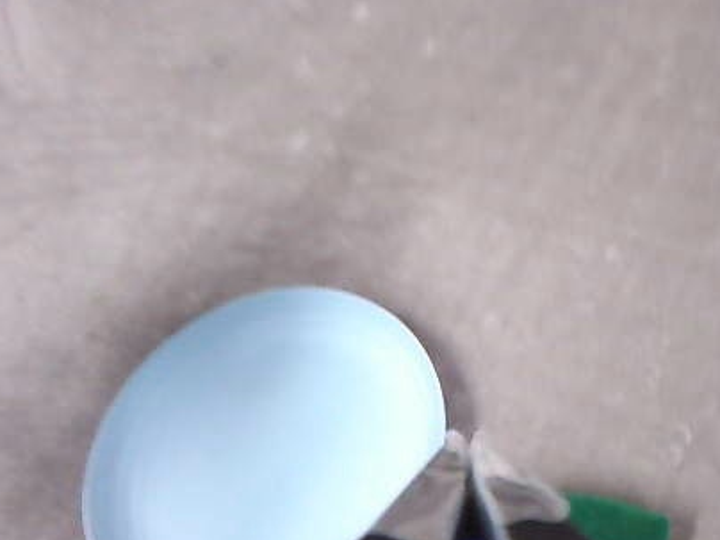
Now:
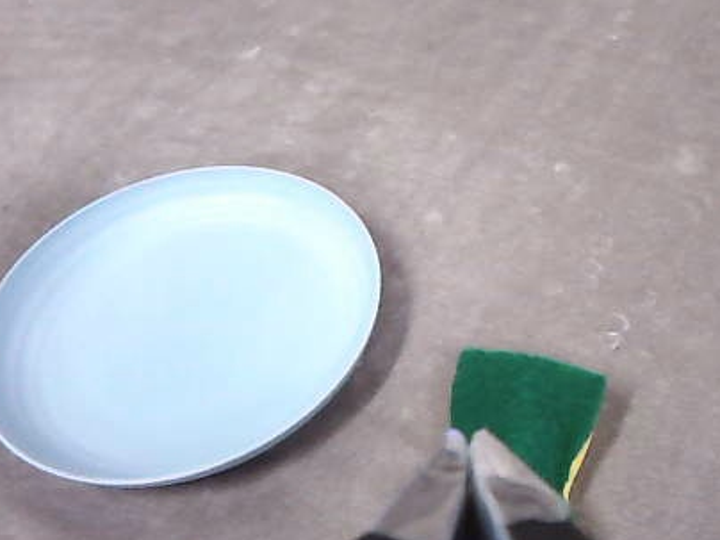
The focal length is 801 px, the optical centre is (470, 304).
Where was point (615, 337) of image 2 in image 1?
[678, 452]
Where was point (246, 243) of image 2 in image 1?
[315, 364]
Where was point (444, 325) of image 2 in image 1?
[510, 443]
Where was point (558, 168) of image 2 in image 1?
[610, 255]
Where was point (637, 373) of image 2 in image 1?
[701, 492]
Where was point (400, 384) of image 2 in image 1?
hidden
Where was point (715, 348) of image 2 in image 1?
out of view
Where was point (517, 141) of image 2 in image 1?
[567, 226]
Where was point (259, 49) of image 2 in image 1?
[306, 135]
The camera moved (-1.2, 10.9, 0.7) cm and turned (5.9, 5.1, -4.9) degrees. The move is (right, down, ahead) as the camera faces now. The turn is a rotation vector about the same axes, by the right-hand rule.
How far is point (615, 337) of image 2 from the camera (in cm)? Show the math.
In image 1: (678, 452)
Lens distortion: small
Corrected for the turn = (678, 452) rotated by (-5.9, -5.1, 4.9) degrees = (591, 550)
Shift in y = 550 − 337 = 213 px
Pixels from centre = 550 − 304 = 246 px
Depth = (focal length × move down − pixels from centre × move ahead) ÷ shift = (801 × 10.9 − 246 × 0.7) ÷ 213 = (8730.9 − 172.2) ÷ 213 = 8558.7 ÷ 213 = 40.2 cm
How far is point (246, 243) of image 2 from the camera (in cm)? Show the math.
In image 1: (315, 364)
Lens distortion: small
Corrected for the turn = (315, 364) rotated by (-5.9, -5.1, 4.9) degrees = (229, 433)
Shift in y = 433 − 243 = 190 px
Pixels from centre = 433 − 304 = 129 px
Depth = (focal length × move down − pixels from centre × move ahead) ÷ shift = (801 × 10.9 − 129 × 0.7) ÷ 190 = (8730.9 − 90.3) ÷ 190 = 8640.6 ÷ 190 = 45.5 cm
